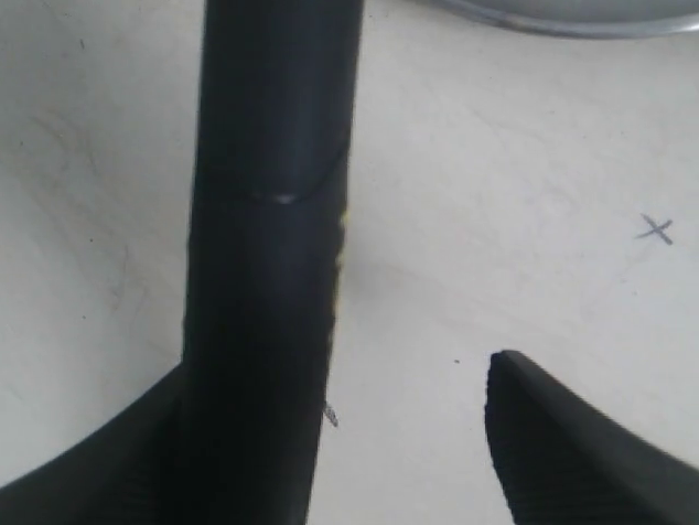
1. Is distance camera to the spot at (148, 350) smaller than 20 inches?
yes
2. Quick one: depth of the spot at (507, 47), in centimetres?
Roughly 17 centimetres.
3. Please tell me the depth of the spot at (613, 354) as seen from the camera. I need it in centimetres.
15 centimetres from the camera.
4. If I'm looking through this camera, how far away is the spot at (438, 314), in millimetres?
About 164 millimetres.
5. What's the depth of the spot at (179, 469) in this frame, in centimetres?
Estimated at 8 centimetres.
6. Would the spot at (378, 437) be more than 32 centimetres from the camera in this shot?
no
